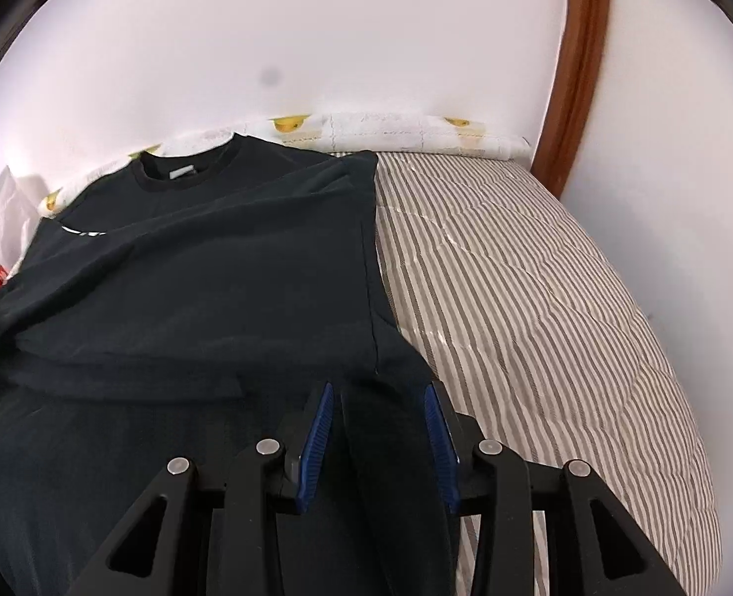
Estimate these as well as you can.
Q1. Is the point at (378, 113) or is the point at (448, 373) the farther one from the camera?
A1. The point at (378, 113) is the more distant one.

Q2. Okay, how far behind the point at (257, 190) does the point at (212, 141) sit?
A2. Around 76 mm, I think.

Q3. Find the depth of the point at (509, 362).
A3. 178 mm from the camera.

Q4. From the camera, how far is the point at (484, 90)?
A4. That's 384 mm.

